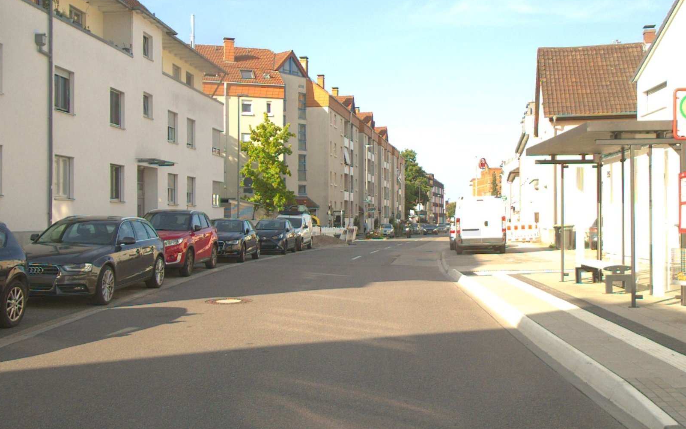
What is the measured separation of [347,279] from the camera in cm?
1649

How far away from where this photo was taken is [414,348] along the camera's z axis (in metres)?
8.03

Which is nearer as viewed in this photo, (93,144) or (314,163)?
(93,144)

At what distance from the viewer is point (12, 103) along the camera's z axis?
1988cm

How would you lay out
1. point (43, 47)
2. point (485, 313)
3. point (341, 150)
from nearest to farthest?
point (485, 313)
point (43, 47)
point (341, 150)

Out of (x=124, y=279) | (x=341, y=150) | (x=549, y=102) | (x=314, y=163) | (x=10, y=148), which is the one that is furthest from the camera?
(x=341, y=150)

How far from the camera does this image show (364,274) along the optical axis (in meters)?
18.1

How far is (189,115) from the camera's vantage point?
111ft

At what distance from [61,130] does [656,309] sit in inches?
747

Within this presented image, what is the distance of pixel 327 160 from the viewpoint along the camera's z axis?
66226 millimetres

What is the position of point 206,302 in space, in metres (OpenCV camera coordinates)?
(-2.41, 1.48, 12.16)

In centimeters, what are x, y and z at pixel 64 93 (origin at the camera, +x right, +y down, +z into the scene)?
(-935, -385, 2302)

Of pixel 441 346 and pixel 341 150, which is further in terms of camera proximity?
pixel 341 150

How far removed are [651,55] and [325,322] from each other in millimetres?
15569

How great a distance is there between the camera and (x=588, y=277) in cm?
1394

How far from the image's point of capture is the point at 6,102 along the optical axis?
1963cm

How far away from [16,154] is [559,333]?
17190 mm

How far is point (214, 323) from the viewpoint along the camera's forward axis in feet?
31.6

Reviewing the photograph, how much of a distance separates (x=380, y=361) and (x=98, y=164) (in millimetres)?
20270

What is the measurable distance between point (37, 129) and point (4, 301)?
1352 centimetres

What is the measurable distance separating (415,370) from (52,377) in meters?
3.47

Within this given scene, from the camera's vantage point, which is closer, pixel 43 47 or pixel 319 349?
pixel 319 349

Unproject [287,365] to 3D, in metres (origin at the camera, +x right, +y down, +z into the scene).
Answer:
(-0.58, 1.51, 7.24)
